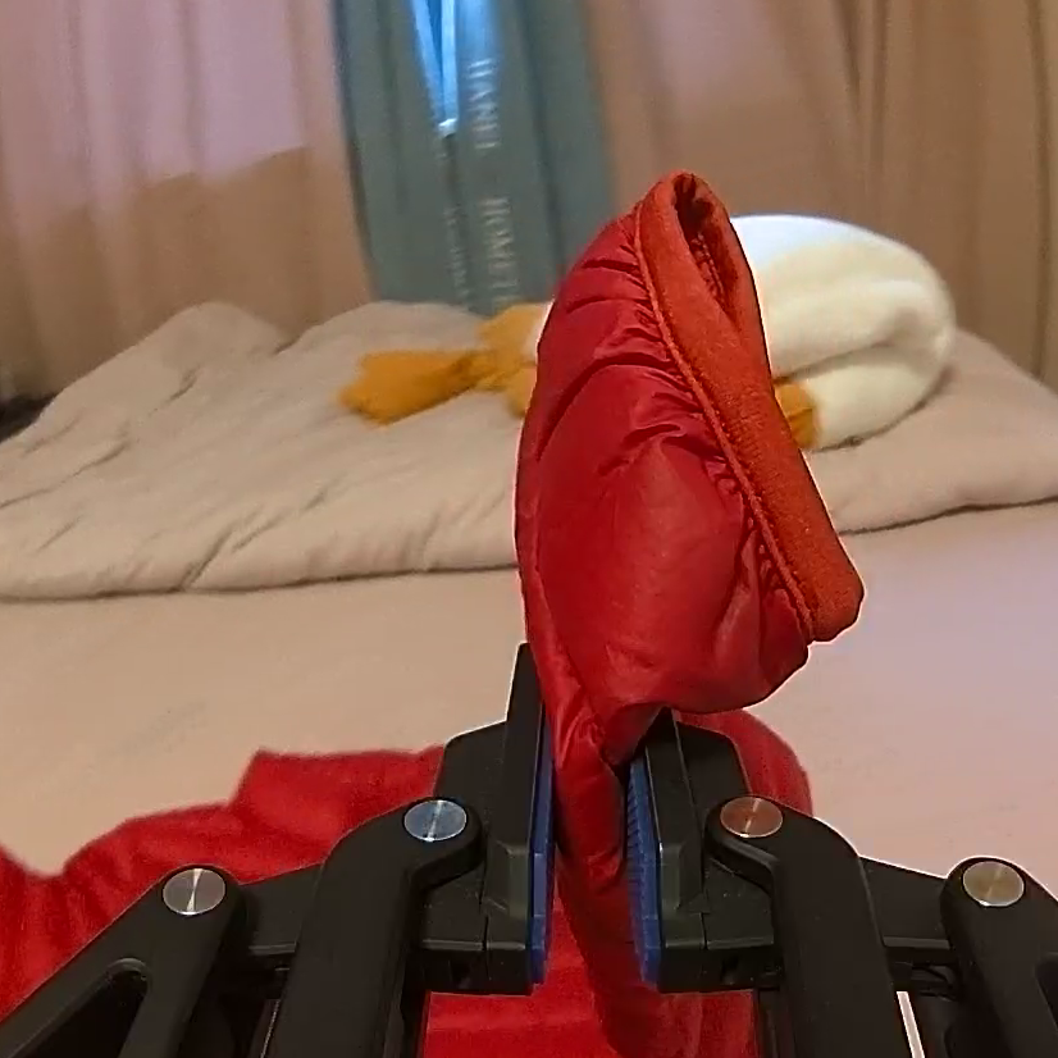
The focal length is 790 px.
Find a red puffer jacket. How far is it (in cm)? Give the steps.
Position in the image: (683, 561)
Edge pixels: (536, 660), (853, 619)
Apparent size = √((853 − 536)² + (660 − 619)²) = 320 px
Physical size ≈ 4.1 cm
Distance from the camera = focal length × physical size ÷ apparent size = 790 × 4.1 ÷ 320 = 10.1 cm
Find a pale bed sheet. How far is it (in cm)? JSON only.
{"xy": [1038, 694], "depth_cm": 50.2}
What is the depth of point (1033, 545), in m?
0.678
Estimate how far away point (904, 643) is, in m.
0.589
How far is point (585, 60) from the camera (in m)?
1.222
